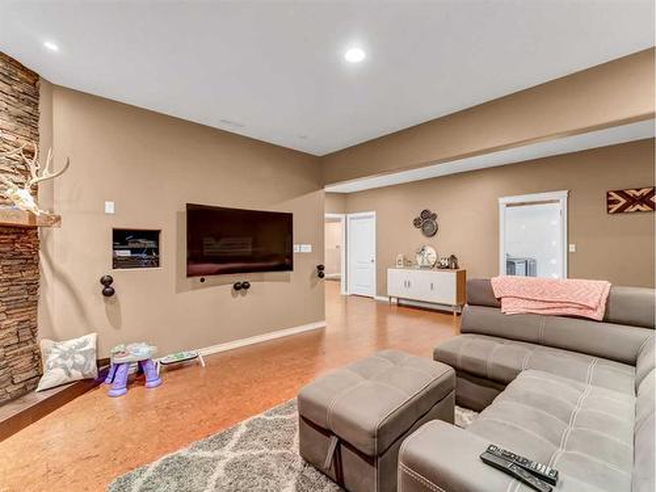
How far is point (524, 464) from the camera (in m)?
1.014
